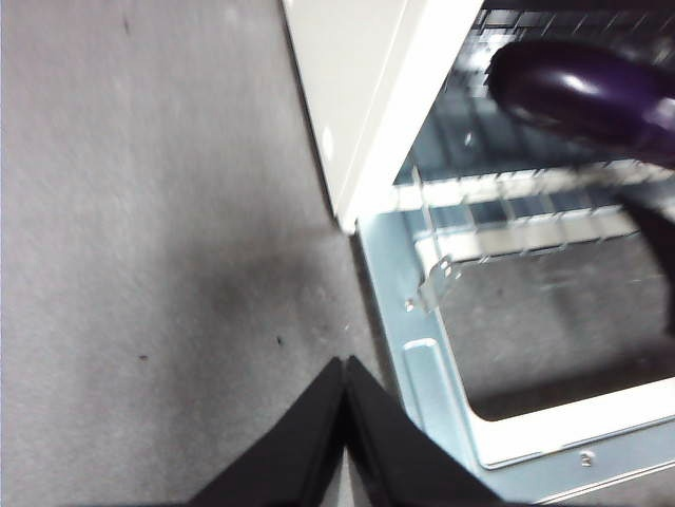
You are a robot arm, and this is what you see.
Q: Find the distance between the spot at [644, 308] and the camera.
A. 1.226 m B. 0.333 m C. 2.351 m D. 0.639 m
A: B.
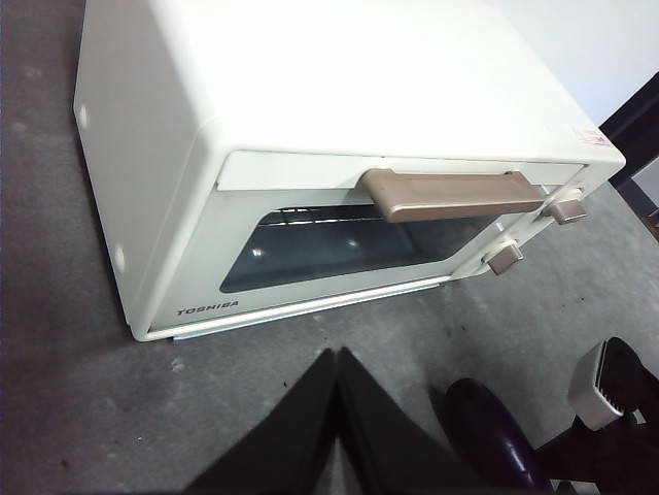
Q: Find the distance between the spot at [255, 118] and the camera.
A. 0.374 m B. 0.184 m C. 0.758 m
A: B.
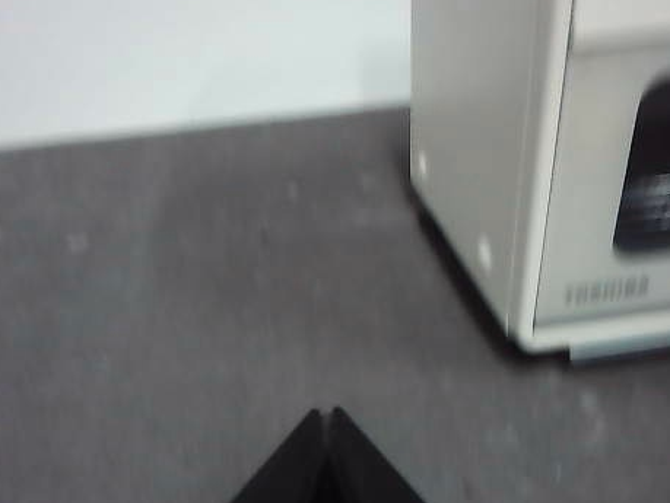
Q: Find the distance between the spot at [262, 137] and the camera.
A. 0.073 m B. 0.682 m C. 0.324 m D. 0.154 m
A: B.
